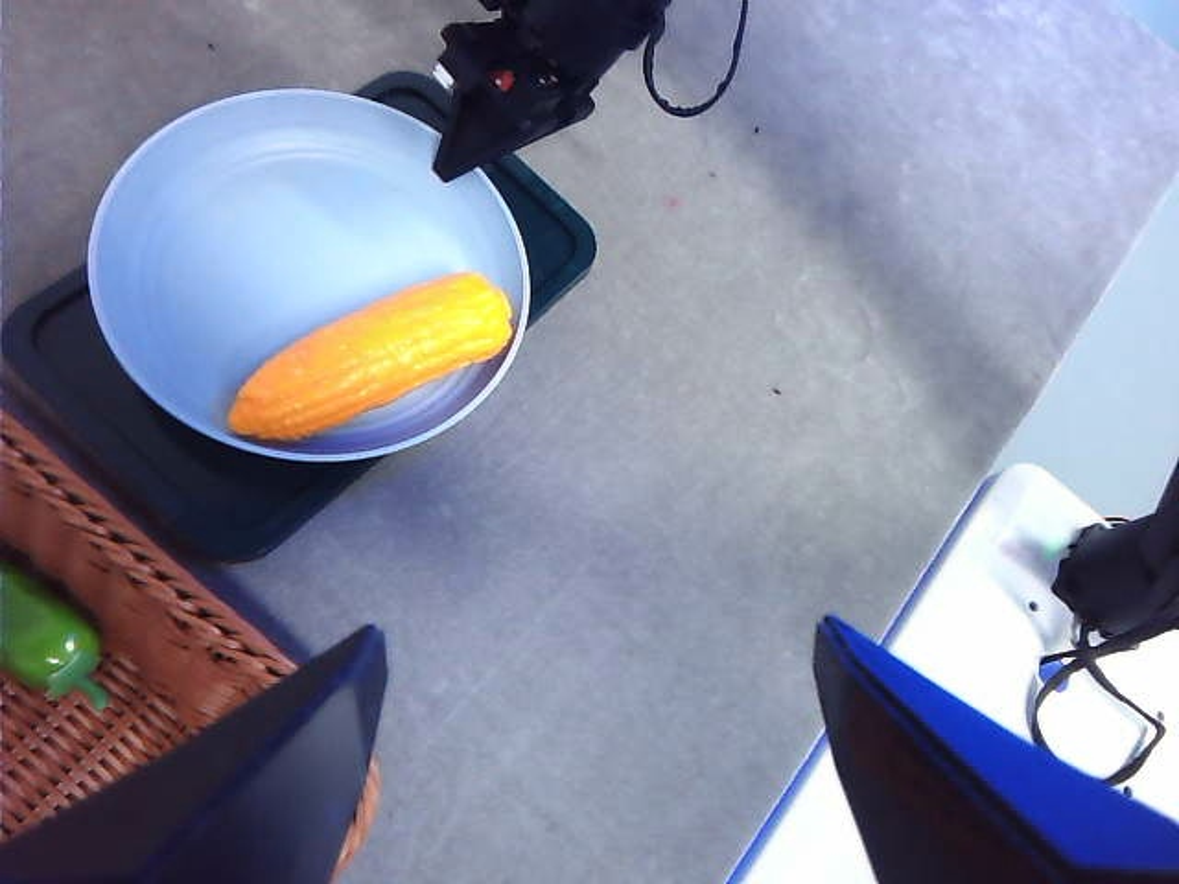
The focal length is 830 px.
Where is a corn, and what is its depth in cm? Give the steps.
Pixel: (369, 354)
Opposite edges: (229, 421), (506, 297)
Size in pixels = √((506 − 229)² + (421 − 297)²) = 303 px
True size ≈ 14.4 cm
Distance from the camera = focal length × true size / size in pixels = 830 × 14.4 / 303 = 39.4 cm
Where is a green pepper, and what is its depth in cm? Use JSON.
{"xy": [46, 645], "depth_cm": 31.5}
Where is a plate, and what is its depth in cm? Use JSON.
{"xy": [277, 203], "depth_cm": 45.0}
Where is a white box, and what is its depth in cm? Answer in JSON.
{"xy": [1004, 608], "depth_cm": 48.2}
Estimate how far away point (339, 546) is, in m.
0.402
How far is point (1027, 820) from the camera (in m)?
0.072
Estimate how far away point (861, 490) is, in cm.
48.8
